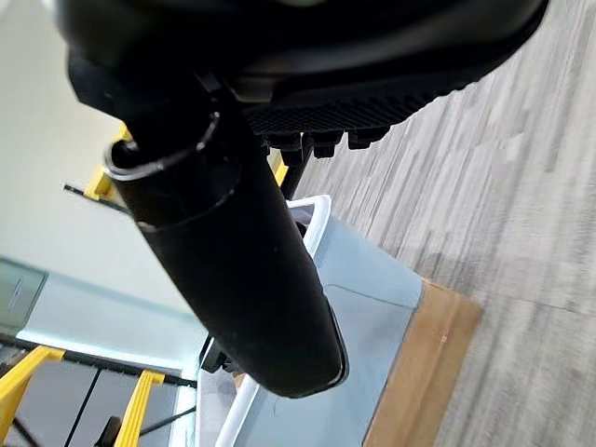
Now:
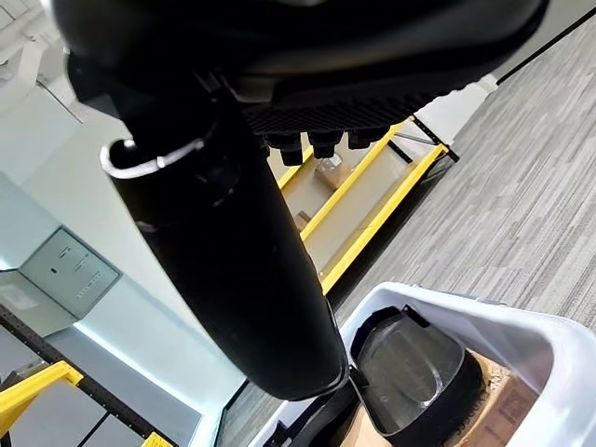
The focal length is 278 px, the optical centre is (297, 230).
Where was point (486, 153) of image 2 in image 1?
hidden
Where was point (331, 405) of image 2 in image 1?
hidden
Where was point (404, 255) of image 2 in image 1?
[313, 184]
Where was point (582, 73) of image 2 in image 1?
out of view
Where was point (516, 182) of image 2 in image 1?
hidden
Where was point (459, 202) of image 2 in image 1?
hidden
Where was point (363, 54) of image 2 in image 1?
on the gripper
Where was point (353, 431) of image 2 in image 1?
hidden
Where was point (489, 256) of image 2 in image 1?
[363, 169]
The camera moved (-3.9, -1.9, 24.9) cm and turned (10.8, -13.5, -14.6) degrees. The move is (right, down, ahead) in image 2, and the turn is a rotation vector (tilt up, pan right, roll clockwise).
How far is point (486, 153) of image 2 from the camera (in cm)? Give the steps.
Same point in image 1: hidden, so can't triangulate
Depth by eye ~ 178.4 cm
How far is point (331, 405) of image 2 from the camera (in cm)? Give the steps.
Same point in image 1: hidden, so can't triangulate
Depth by eye ~ 43.8 cm
